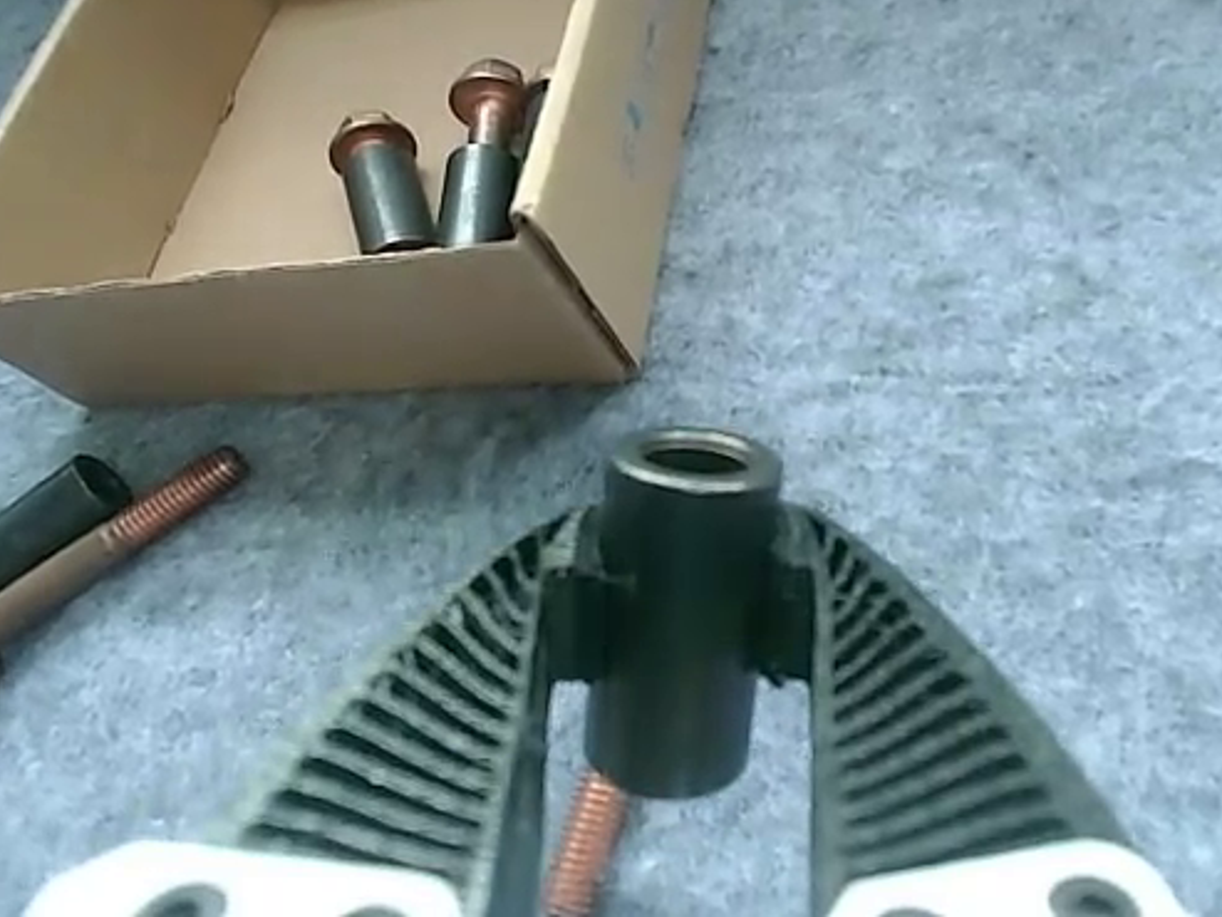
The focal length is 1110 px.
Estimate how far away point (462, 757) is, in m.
0.084
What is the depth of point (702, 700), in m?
0.113
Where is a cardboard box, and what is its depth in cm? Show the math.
Pixel: (142, 241)
Endpoints: (21, 82), (699, 51)
Apparent size = √((699 − 21)² + (82 − 51)²) = 679 px
Physical size ≈ 16.0 cm
Distance from the camera = focal length × physical size / apparent size = 1110 × 16.0 / 679 = 26.2 cm
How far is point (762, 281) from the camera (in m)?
0.234
